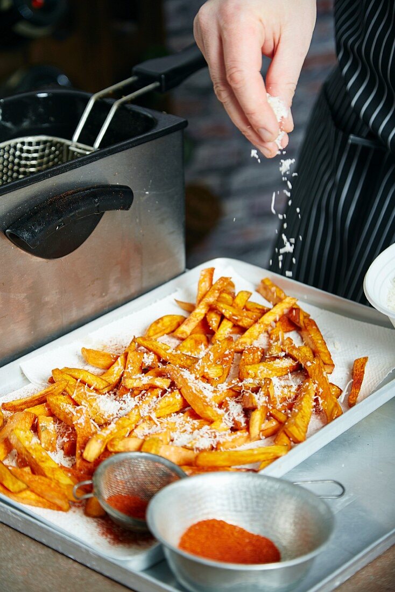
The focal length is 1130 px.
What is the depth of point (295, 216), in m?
1.106
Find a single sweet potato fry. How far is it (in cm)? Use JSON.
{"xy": [357, 379], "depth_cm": 84.4}
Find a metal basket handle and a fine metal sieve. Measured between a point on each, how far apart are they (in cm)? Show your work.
Metal basket handle: pixel (150, 80), depth ≈ 100.9 cm
Fine metal sieve: pixel (129, 481), depth ≈ 71.2 cm
Difference in the image plane ≈ 30.9 cm
Depth difference = 100.9 − 71.2 = 29.7 cm
Straight-line distance = √(difference in the image plane² + depth difference²) = √(30.9² + 29.7²) = 42.9 cm
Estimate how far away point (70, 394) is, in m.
0.816
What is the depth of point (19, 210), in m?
0.850
